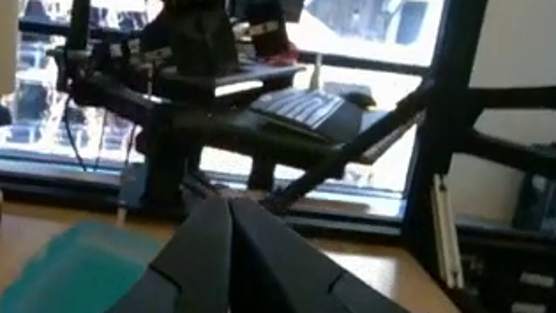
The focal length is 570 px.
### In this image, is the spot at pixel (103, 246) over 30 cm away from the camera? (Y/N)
Y

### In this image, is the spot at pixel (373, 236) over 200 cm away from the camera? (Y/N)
N

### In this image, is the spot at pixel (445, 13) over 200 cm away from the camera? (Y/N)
N

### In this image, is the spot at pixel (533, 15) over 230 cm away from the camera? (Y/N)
Y

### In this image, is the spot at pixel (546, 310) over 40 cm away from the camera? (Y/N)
Y

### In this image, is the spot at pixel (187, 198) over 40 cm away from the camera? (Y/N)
Y

